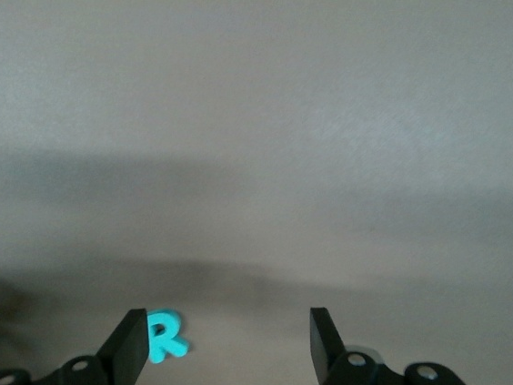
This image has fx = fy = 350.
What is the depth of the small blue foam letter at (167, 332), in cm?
25.0
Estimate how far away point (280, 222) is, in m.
0.236
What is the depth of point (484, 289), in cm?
24.3
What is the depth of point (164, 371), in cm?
24.5
